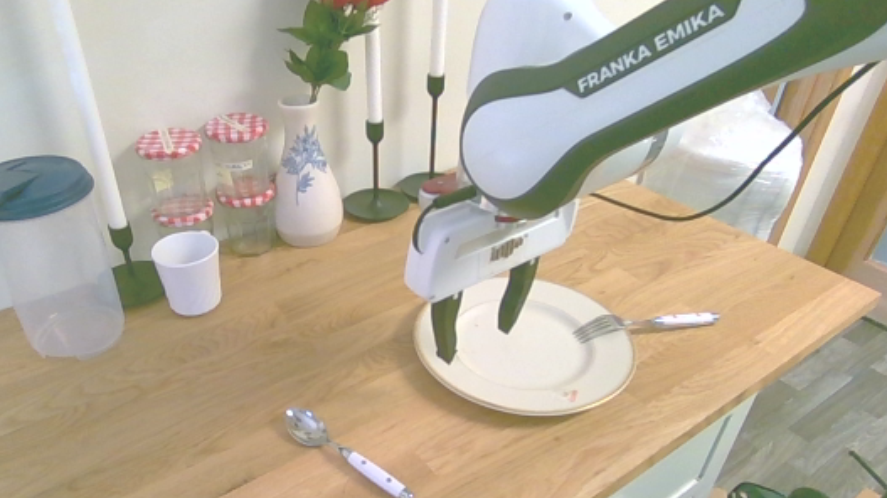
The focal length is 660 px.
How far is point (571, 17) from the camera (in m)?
0.47
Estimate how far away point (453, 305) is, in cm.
62.2
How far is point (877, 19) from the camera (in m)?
0.29
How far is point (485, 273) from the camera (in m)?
0.62
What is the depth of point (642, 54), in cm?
35.1
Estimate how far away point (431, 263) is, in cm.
56.2
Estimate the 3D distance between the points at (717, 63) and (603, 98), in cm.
6.0
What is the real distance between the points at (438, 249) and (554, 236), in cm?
16.4
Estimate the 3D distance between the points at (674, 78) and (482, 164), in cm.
12.5
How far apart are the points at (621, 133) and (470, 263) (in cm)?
23.3
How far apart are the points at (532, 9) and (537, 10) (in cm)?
0.4
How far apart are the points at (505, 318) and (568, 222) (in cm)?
12.0
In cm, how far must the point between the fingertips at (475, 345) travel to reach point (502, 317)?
4.5
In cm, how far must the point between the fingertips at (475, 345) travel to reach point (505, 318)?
4.5
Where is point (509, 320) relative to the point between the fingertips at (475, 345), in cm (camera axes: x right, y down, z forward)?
3.7, -2.7, 0.5
